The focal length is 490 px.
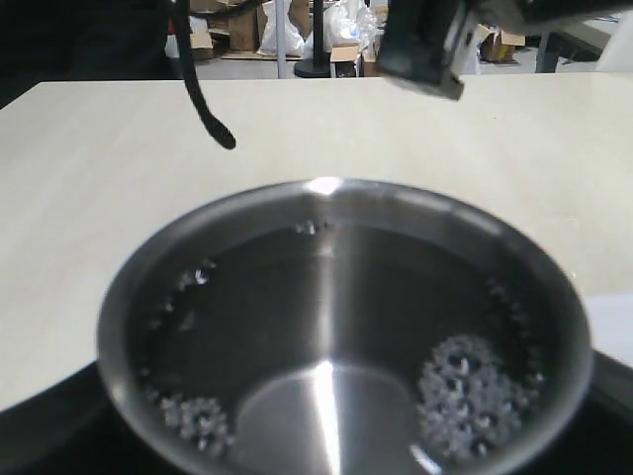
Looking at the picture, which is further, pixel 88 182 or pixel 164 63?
pixel 164 63

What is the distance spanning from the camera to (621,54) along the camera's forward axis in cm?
54.5

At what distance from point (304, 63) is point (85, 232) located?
3007 millimetres

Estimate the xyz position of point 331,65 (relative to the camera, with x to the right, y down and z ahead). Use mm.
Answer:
(94, -896, 2875)

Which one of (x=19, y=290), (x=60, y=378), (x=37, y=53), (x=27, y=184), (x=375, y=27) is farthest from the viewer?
(x=375, y=27)

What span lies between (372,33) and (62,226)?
2.897 metres

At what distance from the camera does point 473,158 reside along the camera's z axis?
0.379 metres

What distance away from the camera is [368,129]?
0.429m

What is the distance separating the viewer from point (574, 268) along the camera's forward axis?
10.55 inches

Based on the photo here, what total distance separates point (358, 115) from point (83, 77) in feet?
2.207

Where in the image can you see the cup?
[336, 228]

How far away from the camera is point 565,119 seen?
17.53 inches

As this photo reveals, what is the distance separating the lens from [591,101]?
484 mm

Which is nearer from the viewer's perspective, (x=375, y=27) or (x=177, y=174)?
(x=177, y=174)

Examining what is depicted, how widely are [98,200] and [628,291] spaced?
0.319 meters

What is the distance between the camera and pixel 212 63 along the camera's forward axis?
321.6 cm

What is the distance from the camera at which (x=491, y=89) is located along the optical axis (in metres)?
0.512

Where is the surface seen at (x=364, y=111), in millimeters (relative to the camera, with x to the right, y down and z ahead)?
(46, -102, 465)
